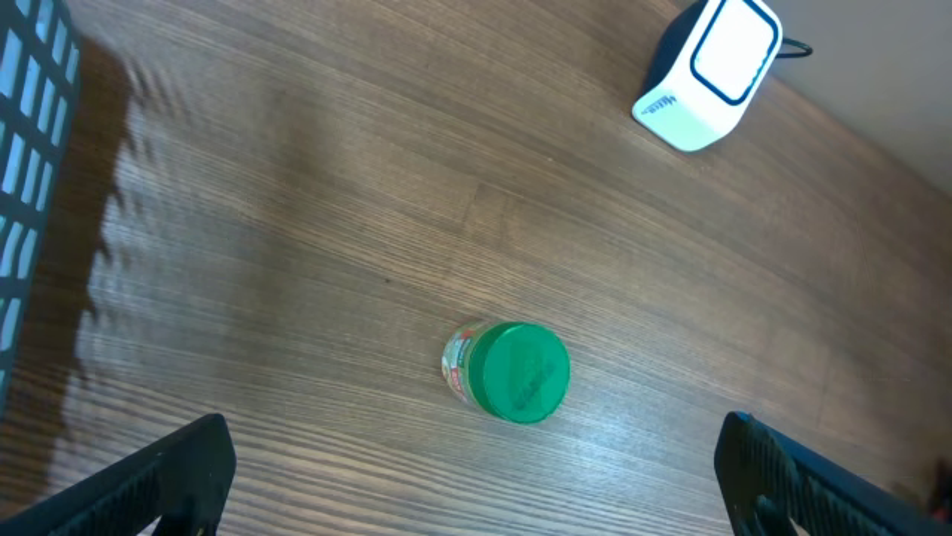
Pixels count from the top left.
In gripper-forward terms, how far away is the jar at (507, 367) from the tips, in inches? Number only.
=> 7.1
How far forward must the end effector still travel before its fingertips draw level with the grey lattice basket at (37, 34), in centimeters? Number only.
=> 17.4
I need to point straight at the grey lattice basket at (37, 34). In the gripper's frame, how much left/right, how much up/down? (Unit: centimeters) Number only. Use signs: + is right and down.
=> (-20.1, -7.2)
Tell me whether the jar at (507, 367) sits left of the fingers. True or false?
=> False
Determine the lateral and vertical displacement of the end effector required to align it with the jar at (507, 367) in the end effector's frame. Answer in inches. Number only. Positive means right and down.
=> (0.8, 4.7)
